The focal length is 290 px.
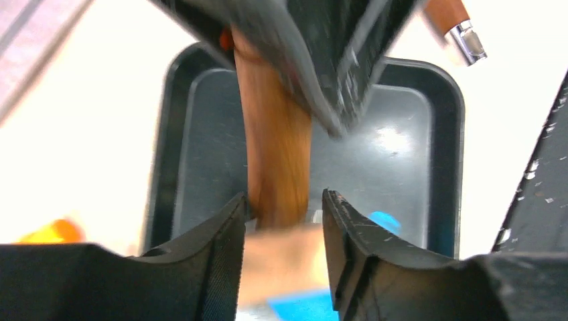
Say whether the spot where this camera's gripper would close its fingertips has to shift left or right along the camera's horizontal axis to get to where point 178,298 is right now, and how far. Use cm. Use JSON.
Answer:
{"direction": "left", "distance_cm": 2.0}

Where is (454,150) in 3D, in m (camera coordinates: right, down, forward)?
(0.135, -0.008, 0.235)

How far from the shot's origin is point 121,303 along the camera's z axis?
34 mm

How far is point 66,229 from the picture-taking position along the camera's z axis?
0.229 metres

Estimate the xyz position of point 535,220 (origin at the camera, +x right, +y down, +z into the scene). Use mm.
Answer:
(213, 52, 247)

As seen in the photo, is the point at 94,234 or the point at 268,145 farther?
the point at 94,234

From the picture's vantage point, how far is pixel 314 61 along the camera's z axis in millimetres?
67

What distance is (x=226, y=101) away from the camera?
25.0 cm

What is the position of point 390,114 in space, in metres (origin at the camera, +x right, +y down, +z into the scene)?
(0.089, -0.040, 0.253)

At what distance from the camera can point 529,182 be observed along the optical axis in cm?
25.0

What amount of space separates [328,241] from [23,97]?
28.9 centimetres

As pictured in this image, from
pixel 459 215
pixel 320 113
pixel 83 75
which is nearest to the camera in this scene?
pixel 320 113

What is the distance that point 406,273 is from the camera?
0.045 meters

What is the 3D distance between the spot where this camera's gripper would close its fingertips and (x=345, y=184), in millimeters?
108

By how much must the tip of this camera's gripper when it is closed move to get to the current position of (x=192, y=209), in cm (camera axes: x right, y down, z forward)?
(-8.0, 2.2, 9.1)

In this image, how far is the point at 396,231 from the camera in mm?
244

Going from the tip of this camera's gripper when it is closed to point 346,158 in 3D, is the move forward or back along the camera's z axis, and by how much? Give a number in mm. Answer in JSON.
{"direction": "forward", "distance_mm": 99}

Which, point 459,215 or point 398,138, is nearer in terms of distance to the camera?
point 459,215

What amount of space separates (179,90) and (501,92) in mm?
284

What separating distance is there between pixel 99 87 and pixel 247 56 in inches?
8.91

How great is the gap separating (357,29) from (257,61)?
0.029 meters

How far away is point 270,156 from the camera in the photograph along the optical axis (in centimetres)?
10.0

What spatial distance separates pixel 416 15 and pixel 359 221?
238mm

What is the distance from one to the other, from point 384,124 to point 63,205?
0.280 meters

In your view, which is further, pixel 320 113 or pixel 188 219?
pixel 188 219

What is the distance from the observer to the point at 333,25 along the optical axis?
2.58 inches

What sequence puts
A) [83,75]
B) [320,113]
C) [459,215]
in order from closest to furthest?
1. [320,113]
2. [459,215]
3. [83,75]
